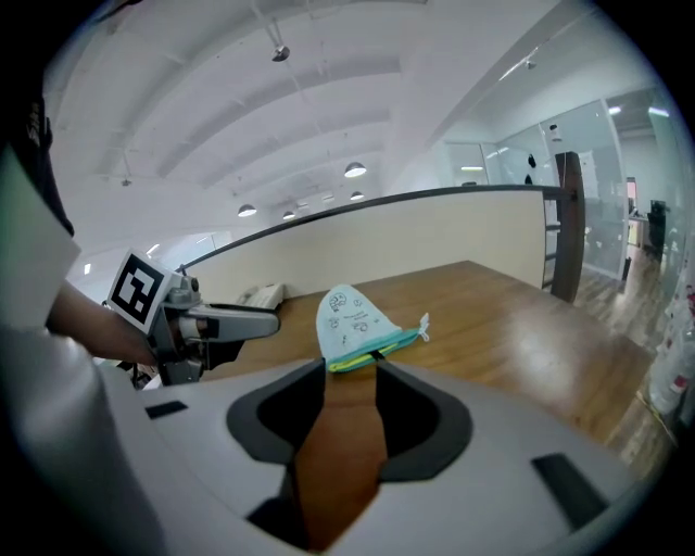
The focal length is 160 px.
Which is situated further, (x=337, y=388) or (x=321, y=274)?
(x=321, y=274)

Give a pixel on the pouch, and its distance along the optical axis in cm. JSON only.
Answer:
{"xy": [356, 329], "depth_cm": 26.4}

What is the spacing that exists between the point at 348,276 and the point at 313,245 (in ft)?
0.539

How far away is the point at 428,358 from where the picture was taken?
8.21 inches

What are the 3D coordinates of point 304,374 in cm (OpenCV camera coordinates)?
(-2.4, 5.0, 7.7)

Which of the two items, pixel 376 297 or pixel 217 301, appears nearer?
pixel 376 297

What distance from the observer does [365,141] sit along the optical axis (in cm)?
345.8

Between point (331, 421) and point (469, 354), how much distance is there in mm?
202

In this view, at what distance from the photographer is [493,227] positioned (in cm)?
51.0

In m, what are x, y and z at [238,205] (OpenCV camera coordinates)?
(-3.318, -2.158, 4.085)

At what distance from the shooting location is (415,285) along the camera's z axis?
46.2 centimetres

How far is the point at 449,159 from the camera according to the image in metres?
2.594

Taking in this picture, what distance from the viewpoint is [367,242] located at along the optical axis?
1.811 ft

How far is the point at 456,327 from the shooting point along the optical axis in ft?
0.819

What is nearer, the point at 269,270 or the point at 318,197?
the point at 269,270

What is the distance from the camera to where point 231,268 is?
0.595 metres

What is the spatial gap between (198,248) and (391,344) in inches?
231.50

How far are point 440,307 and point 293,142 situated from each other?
4465mm
